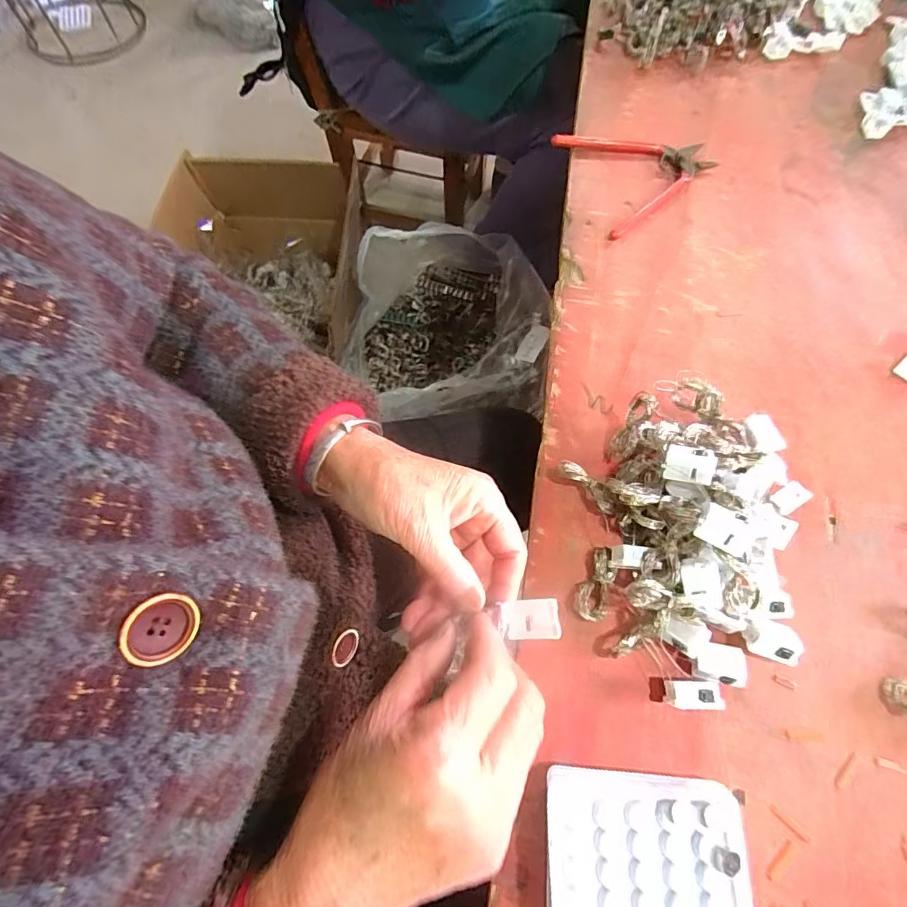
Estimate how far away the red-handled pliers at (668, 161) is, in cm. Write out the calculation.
Edge pixels: (553, 146), (702, 146)
True size parallel to the image plane ≈ 13.9 cm
Apparent size = 702 - 553 = 149 px
Focal length ≈ 470 px
Depth = focal length · true size / apparent size = 470 · 13.9 / 149 = 43.8 cm
